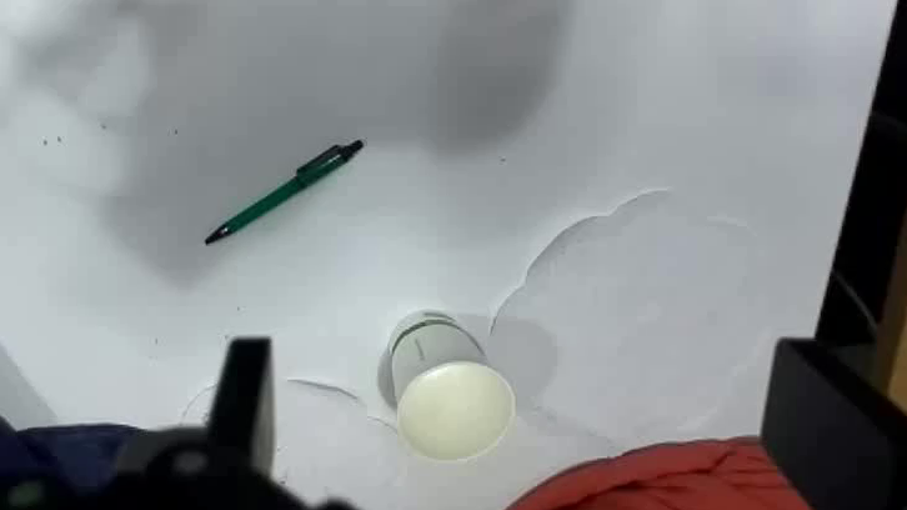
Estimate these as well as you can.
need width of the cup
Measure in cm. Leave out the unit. 7.9
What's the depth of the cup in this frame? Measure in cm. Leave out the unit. 66.1
